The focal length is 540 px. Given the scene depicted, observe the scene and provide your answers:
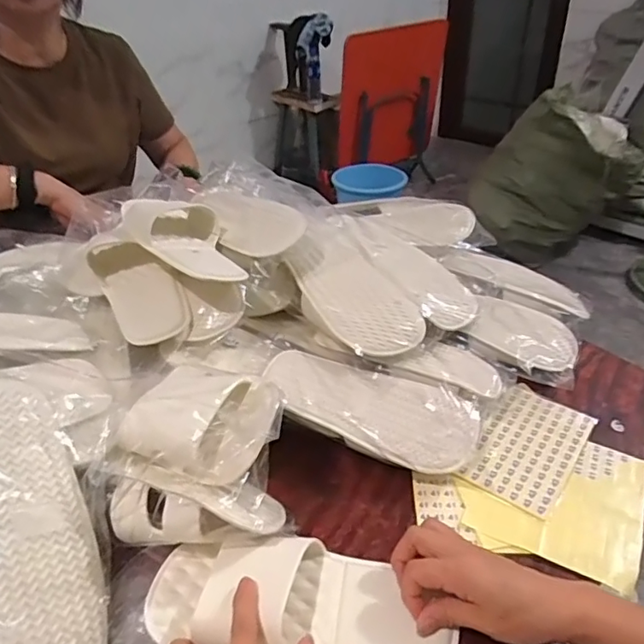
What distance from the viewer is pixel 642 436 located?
24.70 inches

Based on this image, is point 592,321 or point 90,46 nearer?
point 90,46

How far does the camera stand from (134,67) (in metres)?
1.122

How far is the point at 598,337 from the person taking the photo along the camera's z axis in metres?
1.950

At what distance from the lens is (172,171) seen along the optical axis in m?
0.921

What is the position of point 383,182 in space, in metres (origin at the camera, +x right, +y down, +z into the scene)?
(0.267, -0.609, 2.375)

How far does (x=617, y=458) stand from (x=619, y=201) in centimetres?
213.8

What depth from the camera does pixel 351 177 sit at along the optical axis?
7.801 ft

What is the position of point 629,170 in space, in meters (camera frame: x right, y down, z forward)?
(1.210, -0.598, 2.145)

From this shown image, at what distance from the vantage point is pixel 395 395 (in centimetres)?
60.6

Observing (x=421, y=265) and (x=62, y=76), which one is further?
(x=62, y=76)

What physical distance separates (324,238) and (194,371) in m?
0.278

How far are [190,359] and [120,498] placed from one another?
183mm

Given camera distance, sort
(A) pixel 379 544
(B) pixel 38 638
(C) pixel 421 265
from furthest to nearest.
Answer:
1. (C) pixel 421 265
2. (A) pixel 379 544
3. (B) pixel 38 638

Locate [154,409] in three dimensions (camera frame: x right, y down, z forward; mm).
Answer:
(-154, 80, 500)

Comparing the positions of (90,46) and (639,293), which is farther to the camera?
(639,293)

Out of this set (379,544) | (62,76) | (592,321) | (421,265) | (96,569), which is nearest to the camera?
(96,569)

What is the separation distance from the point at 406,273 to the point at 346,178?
5.669 feet

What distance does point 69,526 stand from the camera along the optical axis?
45.5cm

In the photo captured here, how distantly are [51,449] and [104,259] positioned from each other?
0.303 meters

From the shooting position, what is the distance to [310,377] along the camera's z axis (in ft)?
2.023

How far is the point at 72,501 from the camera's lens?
0.467 meters

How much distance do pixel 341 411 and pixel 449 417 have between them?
11.6cm
